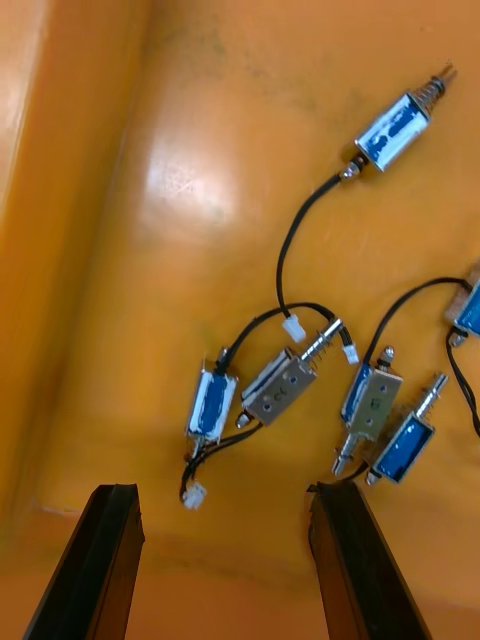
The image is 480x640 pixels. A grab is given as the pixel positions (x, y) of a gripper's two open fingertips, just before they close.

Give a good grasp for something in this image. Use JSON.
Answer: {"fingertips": [[236, 305], [326, 299]]}

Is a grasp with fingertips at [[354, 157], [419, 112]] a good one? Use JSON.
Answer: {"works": false, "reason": "too_narrow"}

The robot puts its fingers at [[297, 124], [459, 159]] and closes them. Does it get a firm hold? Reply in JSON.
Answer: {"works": true}

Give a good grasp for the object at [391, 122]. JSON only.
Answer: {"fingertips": [[365, 87], [425, 161]]}

